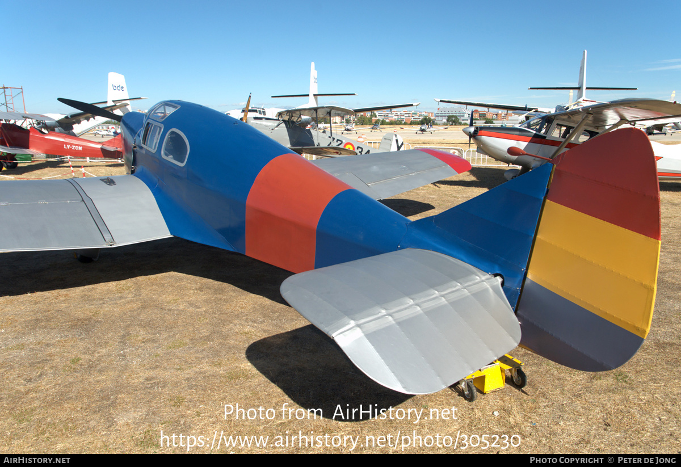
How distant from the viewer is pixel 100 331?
4.41 m

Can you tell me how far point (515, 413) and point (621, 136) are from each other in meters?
2.28

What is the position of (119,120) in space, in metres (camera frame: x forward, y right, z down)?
(8.91, -5.16, -2.63)

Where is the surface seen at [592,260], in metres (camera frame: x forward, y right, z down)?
(2.41, 1.59, 0.17)

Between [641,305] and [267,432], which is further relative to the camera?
[267,432]

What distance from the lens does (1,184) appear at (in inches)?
226

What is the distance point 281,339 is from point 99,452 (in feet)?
6.40

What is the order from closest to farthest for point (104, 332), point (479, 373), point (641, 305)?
point (641, 305) < point (479, 373) < point (104, 332)

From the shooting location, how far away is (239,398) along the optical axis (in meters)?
3.34

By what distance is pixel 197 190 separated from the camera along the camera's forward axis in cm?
536

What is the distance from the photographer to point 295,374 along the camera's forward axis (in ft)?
12.1

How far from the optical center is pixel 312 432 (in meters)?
2.97

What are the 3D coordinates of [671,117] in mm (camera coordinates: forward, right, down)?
(9117, 7901, -2776)

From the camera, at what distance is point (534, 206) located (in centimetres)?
272

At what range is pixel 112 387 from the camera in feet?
11.3

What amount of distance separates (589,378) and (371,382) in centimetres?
209

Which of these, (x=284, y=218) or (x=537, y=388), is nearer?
(x=537, y=388)

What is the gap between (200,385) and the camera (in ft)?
11.5

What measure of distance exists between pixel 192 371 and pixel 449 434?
2.41 m

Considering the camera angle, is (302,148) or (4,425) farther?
(302,148)

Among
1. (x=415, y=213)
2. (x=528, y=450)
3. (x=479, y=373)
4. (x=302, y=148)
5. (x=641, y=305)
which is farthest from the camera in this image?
(x=302, y=148)

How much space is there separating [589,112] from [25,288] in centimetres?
1292

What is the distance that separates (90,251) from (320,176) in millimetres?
4495
